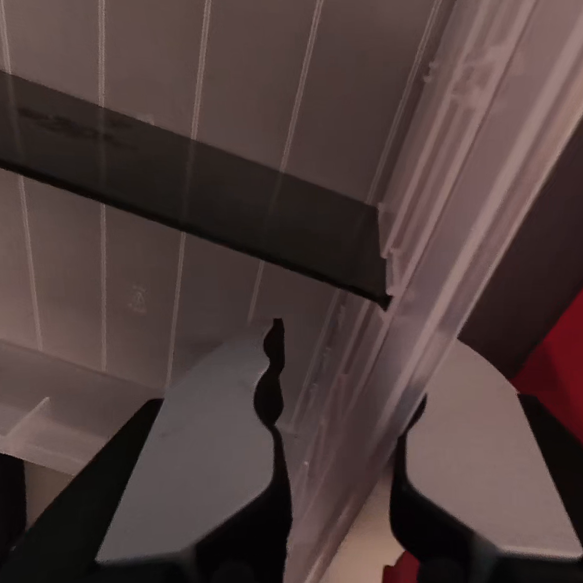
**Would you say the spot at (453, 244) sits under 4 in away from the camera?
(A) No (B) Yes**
B

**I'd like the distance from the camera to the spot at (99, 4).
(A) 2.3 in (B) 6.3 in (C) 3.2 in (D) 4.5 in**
B

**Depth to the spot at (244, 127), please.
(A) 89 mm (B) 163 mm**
B

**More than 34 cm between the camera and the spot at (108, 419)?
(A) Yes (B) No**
B

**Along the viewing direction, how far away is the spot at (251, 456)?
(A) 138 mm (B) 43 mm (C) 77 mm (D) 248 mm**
C

